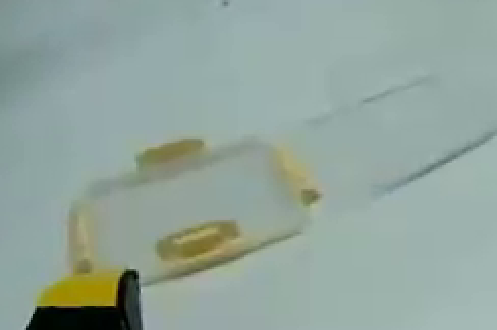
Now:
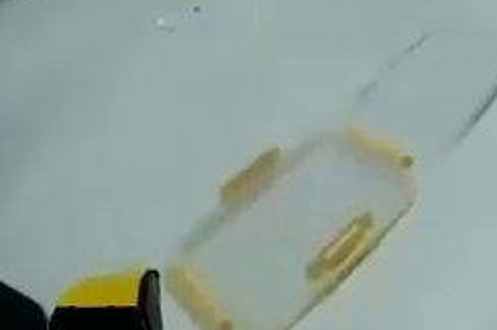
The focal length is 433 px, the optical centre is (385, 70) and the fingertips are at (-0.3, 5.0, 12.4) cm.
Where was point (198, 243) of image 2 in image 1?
[106, 193]
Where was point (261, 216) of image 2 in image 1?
[165, 192]
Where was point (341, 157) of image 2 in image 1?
[260, 170]
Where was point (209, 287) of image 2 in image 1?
[89, 230]
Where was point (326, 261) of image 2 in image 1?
[176, 247]
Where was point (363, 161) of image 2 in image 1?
[274, 180]
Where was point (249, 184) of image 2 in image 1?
[169, 162]
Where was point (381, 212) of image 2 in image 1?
[257, 228]
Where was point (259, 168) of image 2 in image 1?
[177, 150]
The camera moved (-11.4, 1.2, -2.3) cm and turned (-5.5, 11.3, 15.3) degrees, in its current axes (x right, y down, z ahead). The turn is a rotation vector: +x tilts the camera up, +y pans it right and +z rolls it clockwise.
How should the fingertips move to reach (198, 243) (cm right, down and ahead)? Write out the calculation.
Match in image 1: (106, 193)
Lens distortion: too large to triangulate
Depth by eye ≈ 28.6 cm
Right of the camera ≈ -14.1 cm
Down from the camera ≈ 13.0 cm
From the fingertips = (right, down, depth) - fingertips = (-14.1, 13.0, 28.6) - (-0.3, 5.0, 12.4) = (-13.8, 8.0, 16.2) cm
Between the fingers? no
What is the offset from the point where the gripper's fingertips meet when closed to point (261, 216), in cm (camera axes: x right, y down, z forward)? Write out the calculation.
Match in image 1: (165, 192)
Lens distortion: too large to triangulate
Depth by eye ≈ 30.9 cm
Right of the camera ≈ -9.5 cm
Down from the camera ≈ 11.2 cm
From the fingertips = (right, down, depth) - fingertips = (-9.5, 11.2, 30.9) - (-0.3, 5.0, 12.4) = (-9.2, 6.2, 18.5) cm
Between the fingers? no
